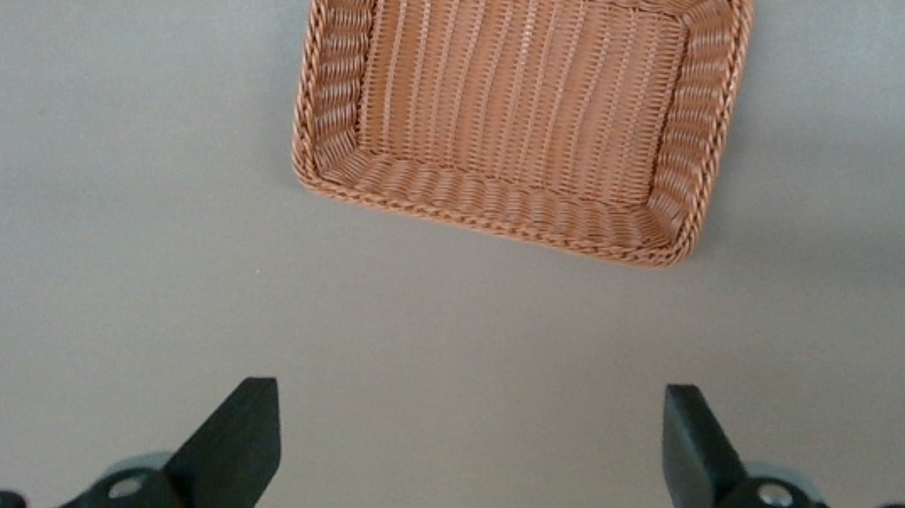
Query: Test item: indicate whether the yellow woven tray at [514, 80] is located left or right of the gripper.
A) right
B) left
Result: A)
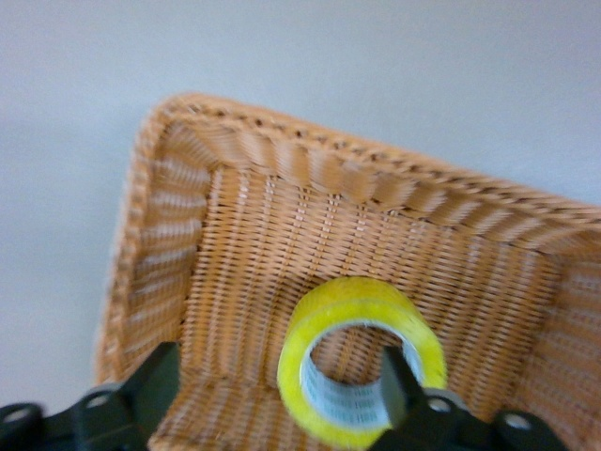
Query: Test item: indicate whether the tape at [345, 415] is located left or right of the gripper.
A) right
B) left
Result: A)
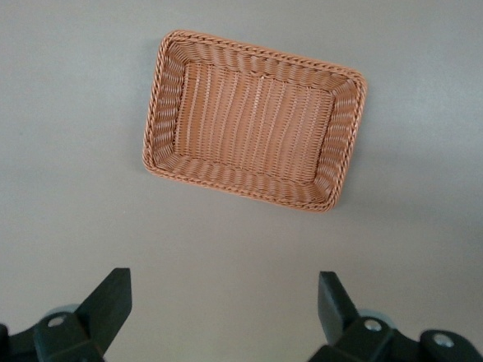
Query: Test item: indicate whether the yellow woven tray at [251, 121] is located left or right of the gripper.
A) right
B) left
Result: A)
